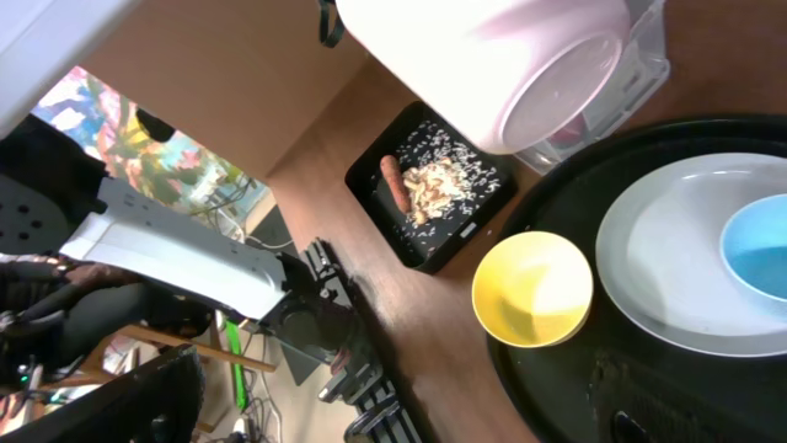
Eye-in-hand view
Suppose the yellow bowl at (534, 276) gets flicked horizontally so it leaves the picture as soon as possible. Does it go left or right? right
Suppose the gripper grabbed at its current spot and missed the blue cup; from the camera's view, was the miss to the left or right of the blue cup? left
